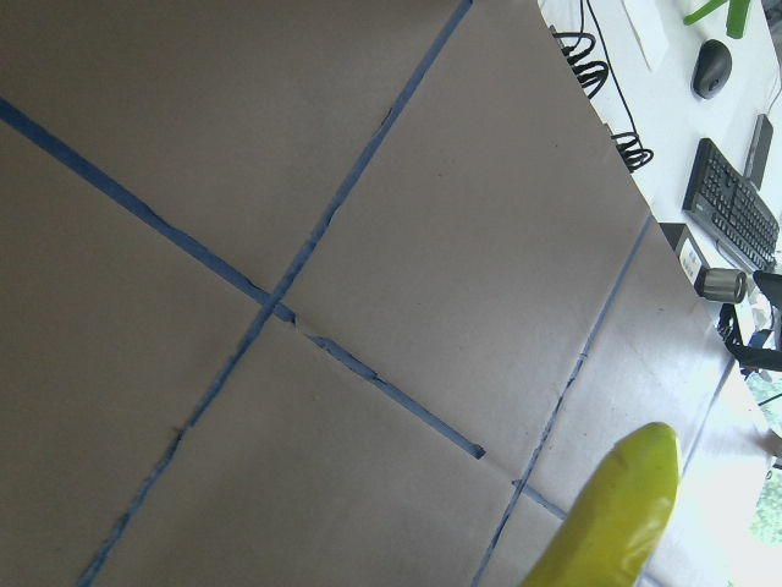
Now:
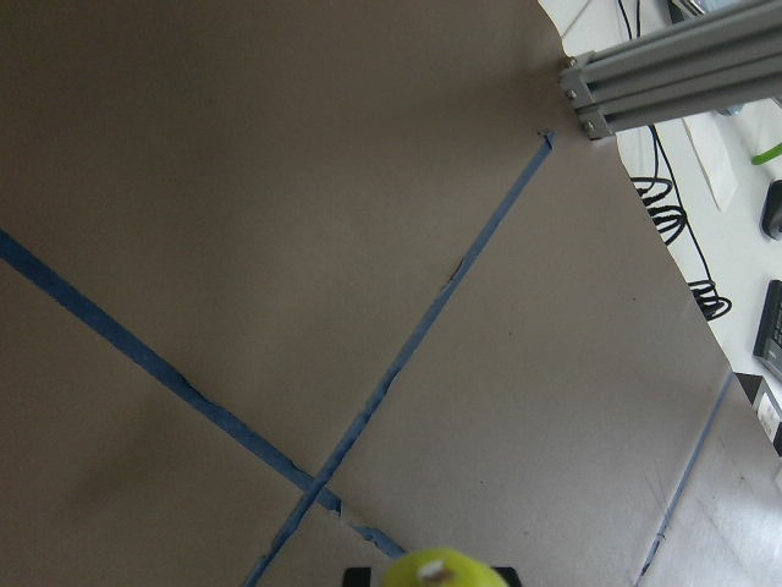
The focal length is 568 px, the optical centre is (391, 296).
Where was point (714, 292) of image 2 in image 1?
[639, 145]
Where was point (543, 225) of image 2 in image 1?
[465, 74]
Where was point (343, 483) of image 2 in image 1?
[296, 300]
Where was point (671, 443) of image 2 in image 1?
[592, 277]
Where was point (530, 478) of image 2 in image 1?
[463, 302]
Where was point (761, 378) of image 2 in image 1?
[684, 225]
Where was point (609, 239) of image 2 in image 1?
[530, 88]
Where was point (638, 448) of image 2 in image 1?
[561, 280]
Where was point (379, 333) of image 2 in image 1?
[317, 171]
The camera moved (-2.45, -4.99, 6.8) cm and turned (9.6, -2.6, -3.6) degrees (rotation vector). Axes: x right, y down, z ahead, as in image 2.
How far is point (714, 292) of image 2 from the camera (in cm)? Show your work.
Match in image 1: (639, 145)
Lens distortion: small
With the camera's turn undone = (639, 145) rotated by (-9.6, 2.6, 3.6) degrees = (669, 258)
Parallax in x = 669 - 714 = -45 px
Pixels from centre = 669 - 391 = 278 px
Depth = (focal length × move right - pixels from centre × move ahead) / parallax = (568 × (-2.45) - 278 × 6.8) / (-45) = (-1391.6 - 1890.4) / (-45) = -3282 / (-45) = 72.9 cm
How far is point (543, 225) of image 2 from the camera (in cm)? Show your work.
Match in image 1: (465, 74)
Lens distortion: small
With the camera's turn undone = (465, 74) rotated by (-9.6, 2.6, 3.6) degrees = (498, 182)
Parallax in x = 498 - 543 = -45 px
Pixels from centre = 498 - 391 = 107 px
Depth = (focal length × move right - pixels from centre × move ahead) / parallax = (568 × (-2.45) - 107 × 6.8) / (-45) = (-1391.6 - 727.6) / (-45) = -2119.2 / (-45) = 47.1 cm
